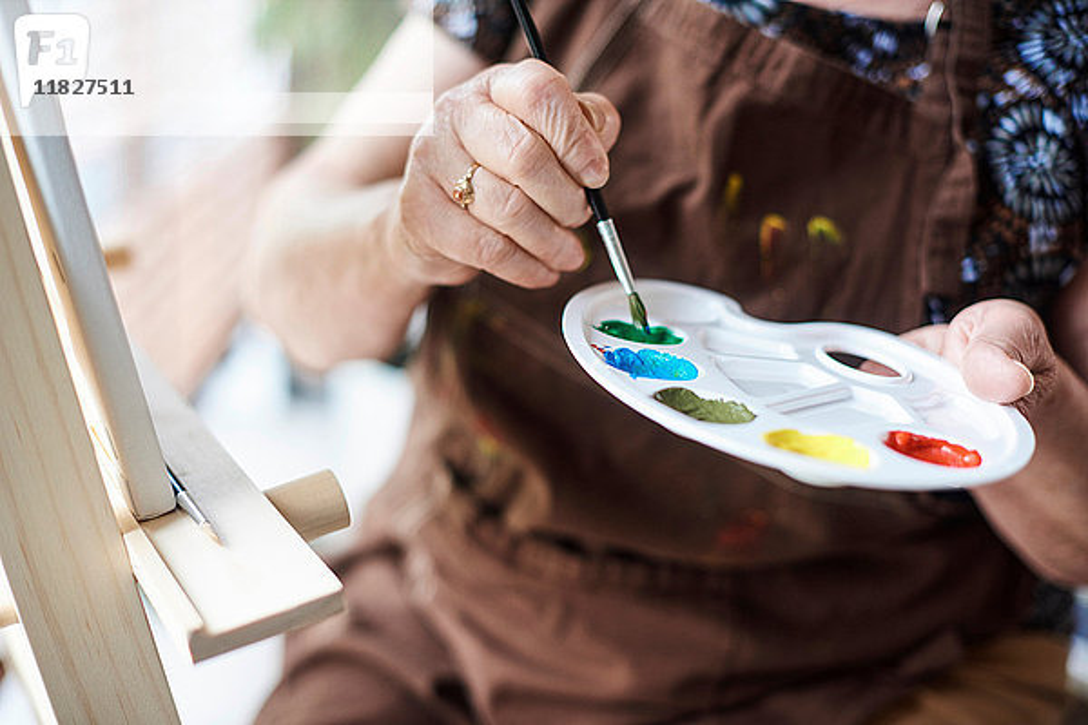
quick q: the yellow paint blob located at [820, 446] under 59 inches from the cam? Write 1 for yes and 0 for no.
1
quick q: the wooden dowel peg under 50 inches from the cam? Write 1 for yes and 0 for no.
1
quick q: the green paint blob located at [704, 406] under 10 inches from the cam? Write 1 for yes and 0 for no.
0
quick q: the palette located at [798, 394] under 20 inches from the cam? Write 1 for yes and 0 for no.
0
quick q: the point at [963, 33] under 70 inches from the cam? Write 1 for yes and 0 for no.
1
quick q: the point at [115, 376] under 30 inches from the cam? Write 1 for yes and 0 for no.
1
